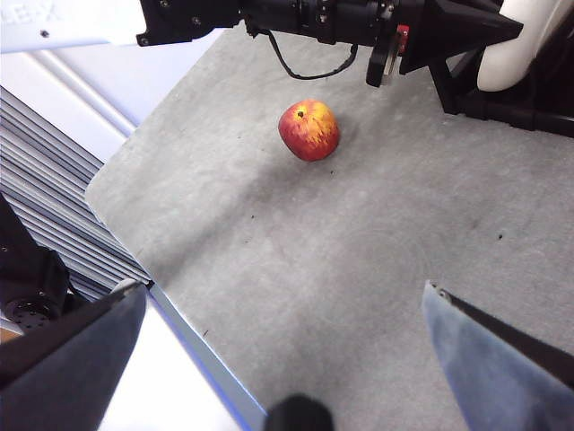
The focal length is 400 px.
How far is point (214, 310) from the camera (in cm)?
48.3
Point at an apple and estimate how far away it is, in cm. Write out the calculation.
Location: (308, 125)
Edges: (293, 104), (327, 155)
Size in the image = sqrt((327 - 293)^2 + (155 - 104)^2) = 61 px
True size: about 7.7 cm
Distance from the camera = focal length * true size / size in the image = 400 * 7.7 / 61 = 50.5 cm
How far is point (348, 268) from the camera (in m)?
0.419
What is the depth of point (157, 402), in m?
0.449
